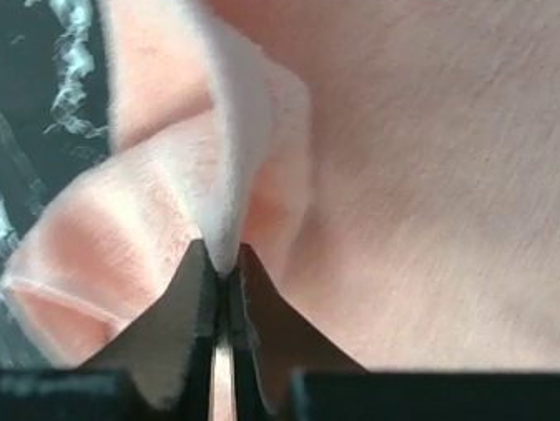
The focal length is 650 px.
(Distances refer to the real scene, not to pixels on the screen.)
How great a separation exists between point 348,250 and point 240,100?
0.052 metres

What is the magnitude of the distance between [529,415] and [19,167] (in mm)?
286

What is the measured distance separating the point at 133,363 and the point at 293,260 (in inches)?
4.19

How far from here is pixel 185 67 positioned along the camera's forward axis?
0.569 ft

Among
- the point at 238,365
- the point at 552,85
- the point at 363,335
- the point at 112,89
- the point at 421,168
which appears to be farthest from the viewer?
the point at 112,89

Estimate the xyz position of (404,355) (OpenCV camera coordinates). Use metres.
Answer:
(0.034, 0.039, 0.183)

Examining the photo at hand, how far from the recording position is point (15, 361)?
0.382 meters

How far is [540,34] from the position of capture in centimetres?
13.1

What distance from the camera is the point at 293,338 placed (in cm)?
8.9

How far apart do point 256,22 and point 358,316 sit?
0.084 metres

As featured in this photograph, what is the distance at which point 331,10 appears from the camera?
15.3cm

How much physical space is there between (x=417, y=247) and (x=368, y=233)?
13mm

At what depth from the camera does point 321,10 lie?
154 millimetres

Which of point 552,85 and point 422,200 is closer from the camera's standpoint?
point 552,85

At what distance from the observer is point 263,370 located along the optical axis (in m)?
0.077

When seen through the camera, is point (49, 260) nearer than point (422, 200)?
No

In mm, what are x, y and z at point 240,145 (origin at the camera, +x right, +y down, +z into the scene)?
(-9, -15, 150)

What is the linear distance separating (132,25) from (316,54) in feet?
0.181

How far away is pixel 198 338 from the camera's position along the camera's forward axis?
88 millimetres

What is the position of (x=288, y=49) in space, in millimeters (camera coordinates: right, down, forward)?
(2, -40, 162)

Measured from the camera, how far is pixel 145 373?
0.075 meters

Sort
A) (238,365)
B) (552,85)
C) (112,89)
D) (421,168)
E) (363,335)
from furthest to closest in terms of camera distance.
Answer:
(112,89), (363,335), (421,168), (552,85), (238,365)

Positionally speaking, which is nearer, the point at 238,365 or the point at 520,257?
the point at 238,365
